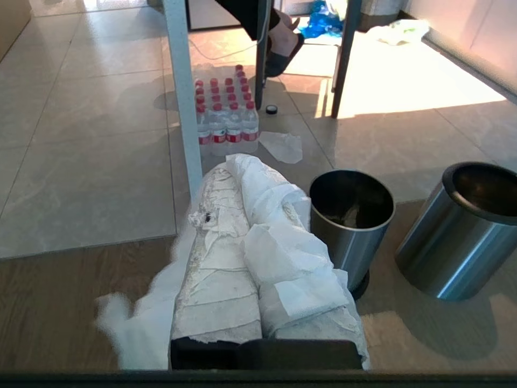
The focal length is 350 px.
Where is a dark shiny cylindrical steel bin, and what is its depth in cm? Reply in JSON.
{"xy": [440, 240], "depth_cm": 84.1}
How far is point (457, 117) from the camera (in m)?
1.514
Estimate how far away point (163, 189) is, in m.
1.268
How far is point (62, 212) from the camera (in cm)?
120.4
